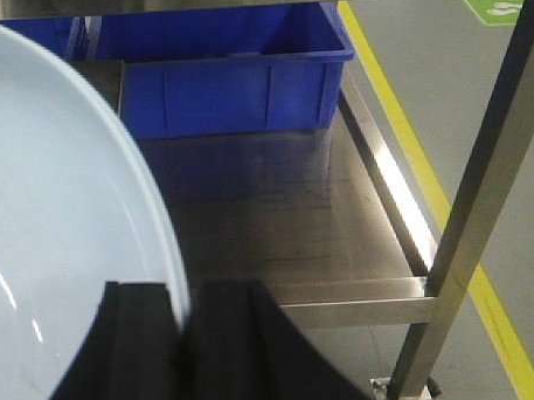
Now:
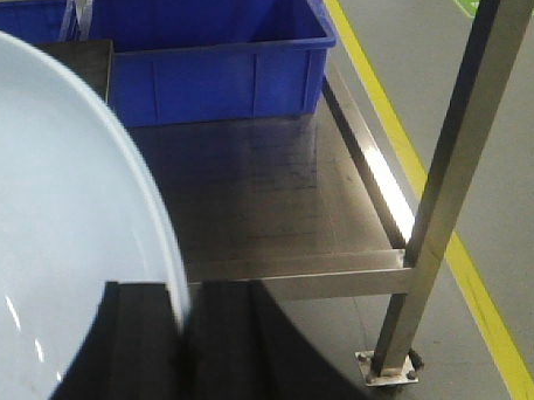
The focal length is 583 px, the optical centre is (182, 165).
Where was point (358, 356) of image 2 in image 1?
[373, 382]
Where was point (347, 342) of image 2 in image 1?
[362, 367]
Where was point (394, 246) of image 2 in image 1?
[415, 273]
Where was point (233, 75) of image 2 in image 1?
[246, 88]
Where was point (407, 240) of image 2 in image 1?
[429, 268]
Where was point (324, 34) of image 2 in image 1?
[341, 46]
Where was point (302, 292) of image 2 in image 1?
[317, 321]
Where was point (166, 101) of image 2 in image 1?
[176, 113]
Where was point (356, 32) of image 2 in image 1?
[370, 40]
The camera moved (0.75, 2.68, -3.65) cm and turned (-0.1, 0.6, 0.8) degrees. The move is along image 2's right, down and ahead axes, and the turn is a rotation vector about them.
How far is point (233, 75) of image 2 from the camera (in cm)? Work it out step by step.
Match in image 1: (246, 88)
Lens distortion: small
Without the rotation = (246, 88) rotated by (0.1, -0.6, -0.8) degrees = (239, 86)
Parallax in y = 86 - 75 = 11 px
Pixels from centre = 86 - 165 = -79 px
Depth = (focal length * move down - pixels from centre * move ahead) / parallax = (583 * 2.68 - (-79) * (-3.65)) / 11 = (1562.44 - 288.35) / 11 = 1274.09 / 11 = 115.8 cm
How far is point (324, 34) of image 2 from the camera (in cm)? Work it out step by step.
Match in image 1: (341, 46)
Lens distortion: small
Without the rotation = (341, 46) rotated by (0.1, -0.6, -0.8) degrees = (333, 43)
Parallax in x = 333 - 324 = 9 px, too small to triangulate
Depth ≈ 109.7 cm
